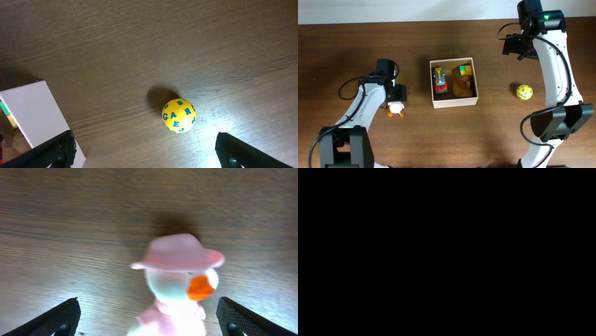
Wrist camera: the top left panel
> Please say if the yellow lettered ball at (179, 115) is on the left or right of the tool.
Right
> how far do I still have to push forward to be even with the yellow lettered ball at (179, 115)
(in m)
0.146 m
